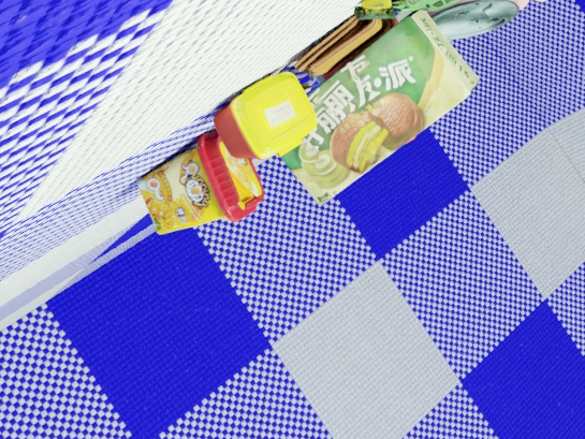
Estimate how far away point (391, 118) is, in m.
1.11
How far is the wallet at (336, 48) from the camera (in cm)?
111.2
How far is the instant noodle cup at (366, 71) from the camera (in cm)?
125.6
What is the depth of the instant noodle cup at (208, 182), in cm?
125.4
